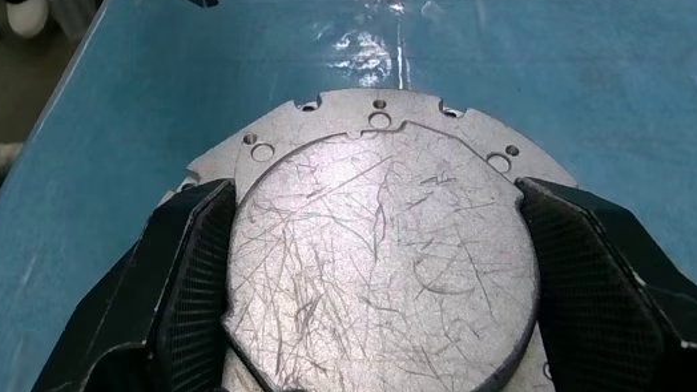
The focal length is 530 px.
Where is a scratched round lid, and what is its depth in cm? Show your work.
Pixel: (381, 318)
Edges: (236, 221), (535, 305)
Span in the image = sqrt((535 - 236)^2 + (305 - 221)^2) = 311 px
Real span ≈ 5.1 cm
Distance from the camera = focal length * real span / span in the image = 530 * 5.1 / 311 = 8.7 cm
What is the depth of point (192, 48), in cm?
22.0
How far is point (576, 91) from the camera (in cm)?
17.9
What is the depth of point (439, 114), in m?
0.111
